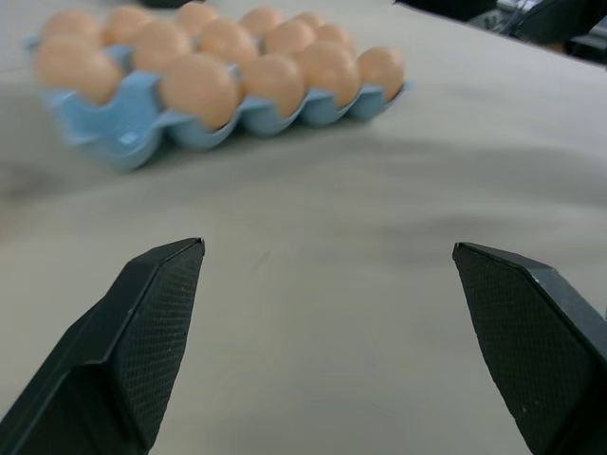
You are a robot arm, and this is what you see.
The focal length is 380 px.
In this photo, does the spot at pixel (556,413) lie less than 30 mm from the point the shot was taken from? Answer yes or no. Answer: No
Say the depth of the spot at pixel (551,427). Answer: The spot at pixel (551,427) sits about 64 mm away.
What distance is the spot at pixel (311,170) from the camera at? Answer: It's roughly 231 mm from the lens.
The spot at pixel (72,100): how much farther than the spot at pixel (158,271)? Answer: Close to 115 mm.
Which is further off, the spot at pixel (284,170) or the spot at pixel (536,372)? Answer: The more distant is the spot at pixel (284,170).
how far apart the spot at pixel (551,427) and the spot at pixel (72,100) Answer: About 227 mm.
